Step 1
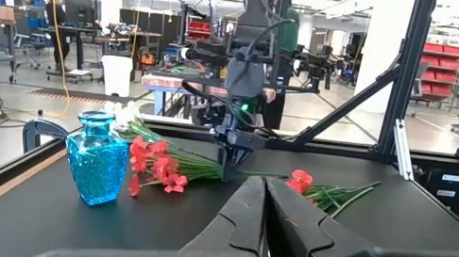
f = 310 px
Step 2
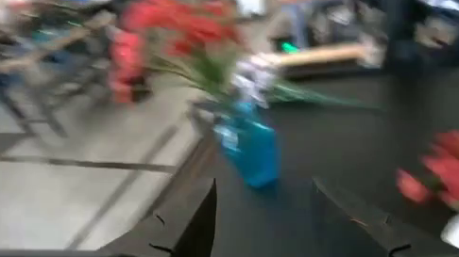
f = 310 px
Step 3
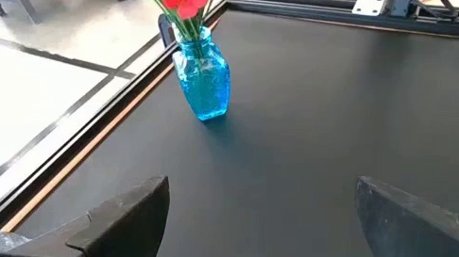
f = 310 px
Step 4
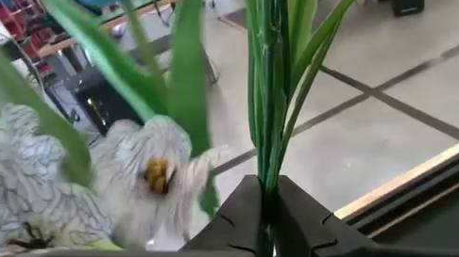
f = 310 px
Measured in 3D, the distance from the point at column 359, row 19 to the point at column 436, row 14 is 72 centimeters.
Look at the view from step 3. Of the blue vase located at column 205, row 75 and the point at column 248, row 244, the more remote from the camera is the blue vase located at column 205, row 75.
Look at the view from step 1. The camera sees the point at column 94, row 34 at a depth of 482 centimeters.
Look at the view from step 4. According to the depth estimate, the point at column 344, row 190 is 147 centimeters from the camera.
